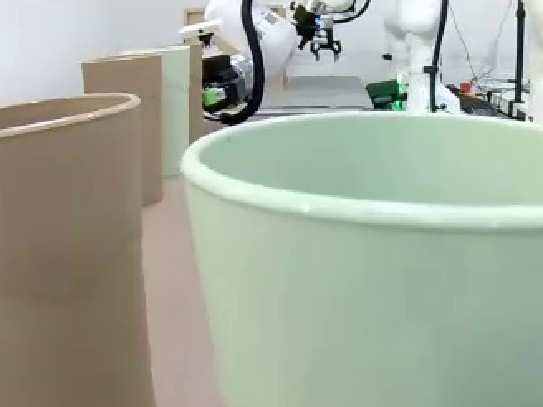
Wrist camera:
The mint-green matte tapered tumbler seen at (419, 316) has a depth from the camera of 6.0 centimeters.
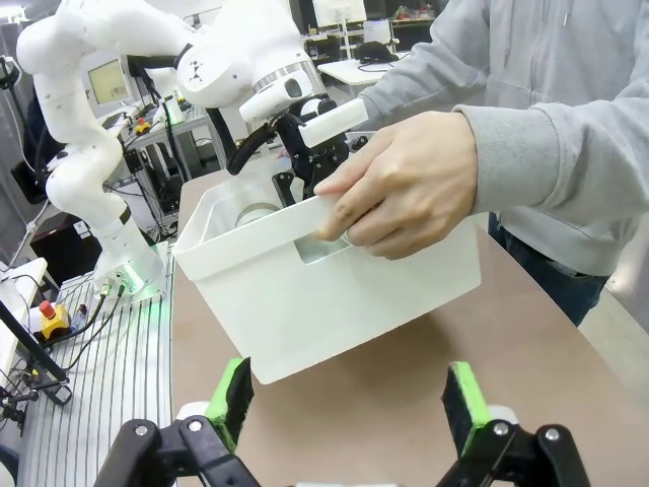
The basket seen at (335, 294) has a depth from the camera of 34.6 centimeters.
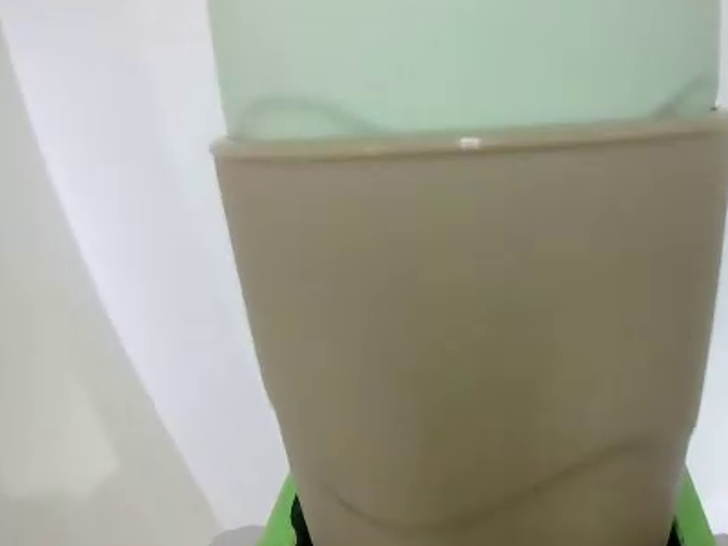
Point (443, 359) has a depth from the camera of 6.7 centimeters.
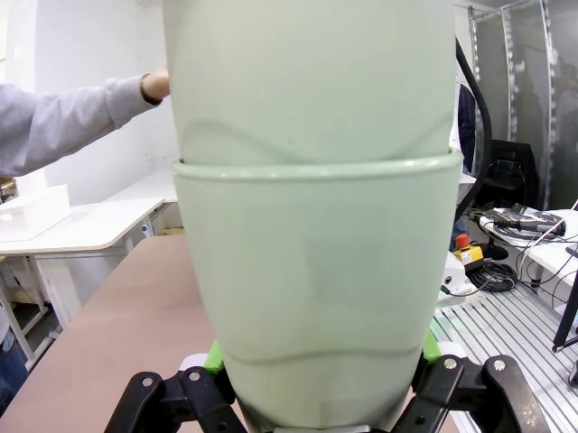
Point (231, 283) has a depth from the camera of 7.5 centimeters.
